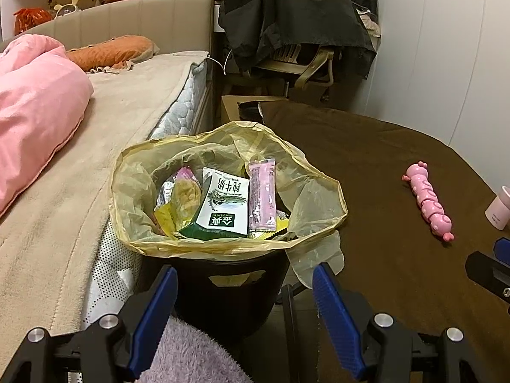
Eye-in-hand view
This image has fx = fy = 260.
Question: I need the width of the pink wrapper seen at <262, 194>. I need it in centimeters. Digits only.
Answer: 3.4

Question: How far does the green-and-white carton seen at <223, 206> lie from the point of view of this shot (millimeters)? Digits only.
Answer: 299

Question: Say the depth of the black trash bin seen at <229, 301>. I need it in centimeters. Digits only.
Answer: 29.6

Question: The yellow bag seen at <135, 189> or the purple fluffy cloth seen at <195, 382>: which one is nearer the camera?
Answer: purple fluffy cloth

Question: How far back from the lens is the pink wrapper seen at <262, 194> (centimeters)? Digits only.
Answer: 33.4

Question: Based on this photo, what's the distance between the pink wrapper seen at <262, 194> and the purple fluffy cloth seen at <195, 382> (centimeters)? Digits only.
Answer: 23.3

